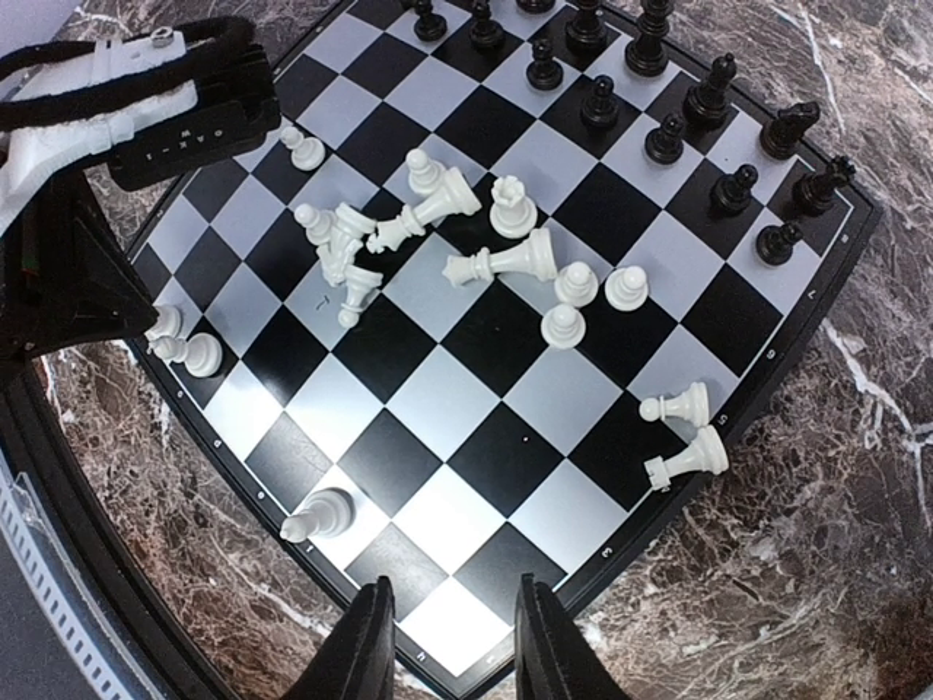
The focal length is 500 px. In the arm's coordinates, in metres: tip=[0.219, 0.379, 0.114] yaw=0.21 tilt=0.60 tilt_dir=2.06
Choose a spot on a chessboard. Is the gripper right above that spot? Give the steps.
Chessboard: at (487, 451)
Spot straight below the gripper: (497, 520)
Offset right in the image ~ -0.004 m
Offset up in the image ~ 0.026 m
Image right, in the arm's axes = (cos(yaw), sin(yaw)) = (cos(0.21), sin(0.21)) = (0.978, 0.208)
Image up, in the arm's axes = (-sin(yaw), cos(yaw)) = (-0.208, 0.978)
Move = offset right * image right + offset up * image up = -0.004 * (0.978, 0.208) + 0.026 * (-0.208, 0.978) = (-0.009, 0.025) m
Goal = tip + move = (0.219, 0.379) + (-0.009, 0.025) = (0.210, 0.404) m
Distance to move = sqrt((-0.009)**2 + 0.025**2) = 0.027 m
Lined up (within 0.02 m)? 0.027 >= 0.02, so no
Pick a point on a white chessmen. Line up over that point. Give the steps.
White chessmen: at (704, 455)
Spot straight below the gripper: (497, 520)
Offset right in the image ~ 0.072 m
Offset up in the image ~ 0.023 m
Image right, in the arm's axes = (cos(yaw), sin(yaw)) = (cos(0.21), sin(0.21)) = (0.978, 0.208)
Image up, in the arm's axes = (-sin(yaw), cos(yaw)) = (-0.208, 0.978)
Move = offset right * image right + offset up * image up = 0.072 * (0.978, 0.208) + 0.023 * (-0.208, 0.978) = (0.066, 0.037) m
Goal = tip + move = (0.219, 0.379) + (0.066, 0.037) = (0.285, 0.416) m
Distance to move = sqrt(0.066**2 + 0.037**2) = 0.076 m
Lined up before moving (within 0.02 m)? 0.076 >= 0.02, so no
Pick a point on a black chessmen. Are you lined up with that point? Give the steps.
Black chessmen: at (782, 131)
Spot straight below the gripper: (497, 520)
Offset right in the image ~ 0.120 m
Offset up in the image ~ 0.145 m
Image right, in the arm's axes = (cos(yaw), sin(yaw)) = (cos(0.21), sin(0.21)) = (0.978, 0.208)
Image up, in the arm's axes = (-sin(yaw), cos(yaw)) = (-0.208, 0.978)
Move = offset right * image right + offset up * image up = 0.120 * (0.978, 0.208) + 0.145 * (-0.208, 0.978) = (0.087, 0.167) m
Goal = tip + move = (0.219, 0.379) + (0.087, 0.167) = (0.306, 0.546) m
Distance to move = sqrt(0.087**2 + 0.167**2) = 0.188 m
Lined up (within 0.02 m)? 0.188 >= 0.02, so no
